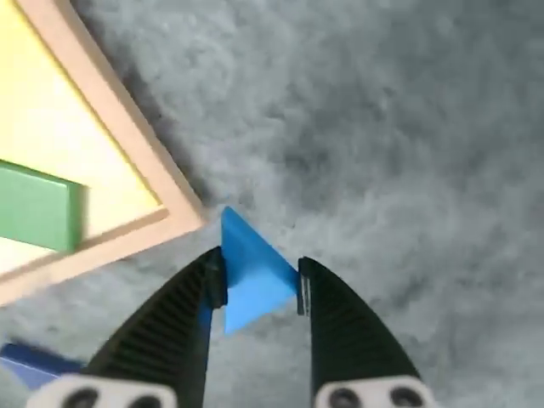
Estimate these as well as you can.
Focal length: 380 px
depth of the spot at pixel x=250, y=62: 12 centimeters.
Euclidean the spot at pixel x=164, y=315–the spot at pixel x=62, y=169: 8 centimeters.
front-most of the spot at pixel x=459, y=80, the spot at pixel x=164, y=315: The spot at pixel x=164, y=315.
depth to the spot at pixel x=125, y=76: 13 centimeters.
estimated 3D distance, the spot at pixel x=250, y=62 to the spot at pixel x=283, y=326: 12 centimeters.
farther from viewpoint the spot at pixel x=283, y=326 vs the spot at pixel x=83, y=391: The spot at pixel x=283, y=326.
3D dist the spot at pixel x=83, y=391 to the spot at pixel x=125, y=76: 10 centimeters.
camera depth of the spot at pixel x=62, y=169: 14 centimeters.
